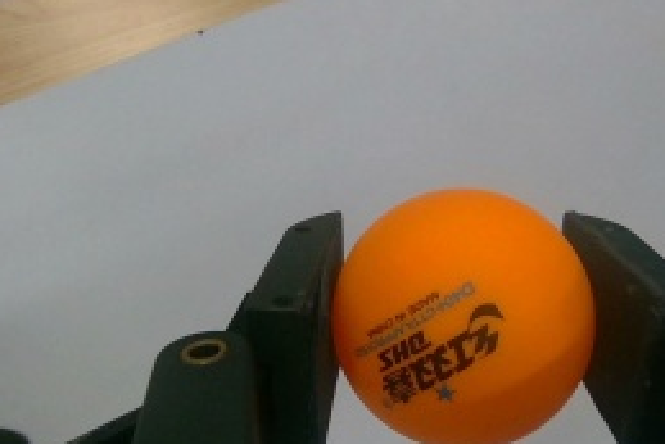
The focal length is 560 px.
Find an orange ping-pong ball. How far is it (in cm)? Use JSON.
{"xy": [463, 319], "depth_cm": 7.9}
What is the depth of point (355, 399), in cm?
22.9
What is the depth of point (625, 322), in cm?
8.1
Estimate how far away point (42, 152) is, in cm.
26.4
